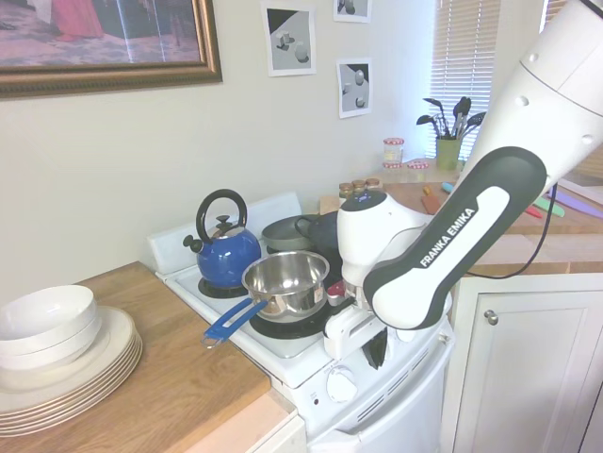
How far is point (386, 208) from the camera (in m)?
0.508
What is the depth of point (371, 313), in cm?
61.0
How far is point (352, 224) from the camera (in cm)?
51.7
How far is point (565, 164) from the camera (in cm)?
33.8
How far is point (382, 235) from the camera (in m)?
0.518
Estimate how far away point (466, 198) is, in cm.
36.0
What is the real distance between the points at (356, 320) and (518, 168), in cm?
34.1
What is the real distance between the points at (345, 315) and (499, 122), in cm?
35.1
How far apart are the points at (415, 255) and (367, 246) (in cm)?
12.1
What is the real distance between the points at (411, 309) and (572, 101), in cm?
25.2
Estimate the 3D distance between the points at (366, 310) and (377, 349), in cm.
12.7
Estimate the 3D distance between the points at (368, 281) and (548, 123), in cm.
24.8
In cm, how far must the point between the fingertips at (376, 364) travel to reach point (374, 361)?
3.3
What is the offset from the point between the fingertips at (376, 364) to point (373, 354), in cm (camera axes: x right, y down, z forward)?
-1.3, -3.3, -3.7
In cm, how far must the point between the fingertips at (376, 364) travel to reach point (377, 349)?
5.3
